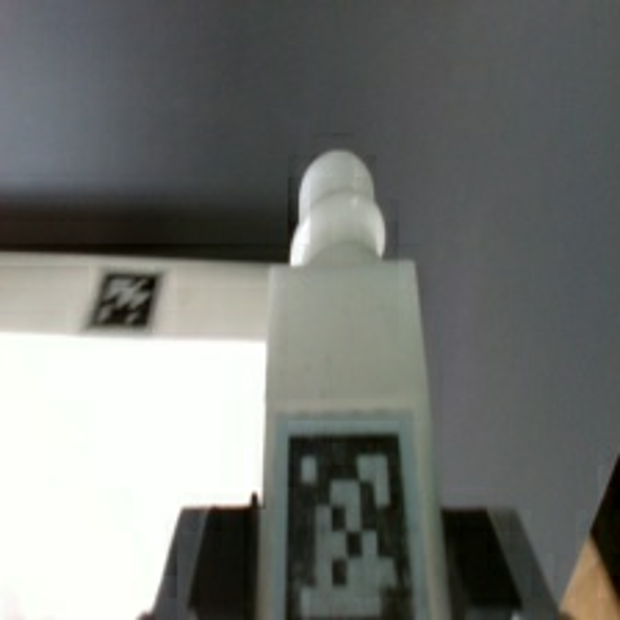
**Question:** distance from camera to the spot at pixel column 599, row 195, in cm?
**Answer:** I'd say 18.7 cm.

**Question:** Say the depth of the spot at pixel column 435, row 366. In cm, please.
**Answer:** About 20.7 cm.

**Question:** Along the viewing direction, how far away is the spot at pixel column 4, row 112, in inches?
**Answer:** The spot at pixel column 4, row 112 sits about 6.0 in away.

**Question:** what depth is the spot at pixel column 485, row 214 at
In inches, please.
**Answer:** The camera is 7.2 in from the spot at pixel column 485, row 214.

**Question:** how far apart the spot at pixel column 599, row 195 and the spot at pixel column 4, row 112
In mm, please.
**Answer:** Around 232 mm, point to point.

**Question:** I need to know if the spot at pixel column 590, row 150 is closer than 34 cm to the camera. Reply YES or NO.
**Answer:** YES

